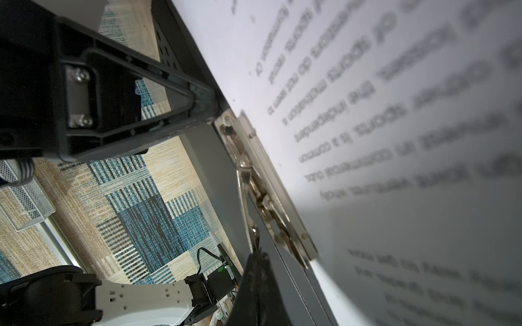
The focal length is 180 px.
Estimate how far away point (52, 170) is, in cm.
54.1
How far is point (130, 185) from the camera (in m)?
0.636
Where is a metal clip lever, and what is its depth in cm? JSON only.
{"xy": [243, 165], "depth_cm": 10.3}
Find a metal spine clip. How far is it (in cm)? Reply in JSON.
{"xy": [260, 185], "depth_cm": 10.7}
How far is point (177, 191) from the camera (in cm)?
71.2
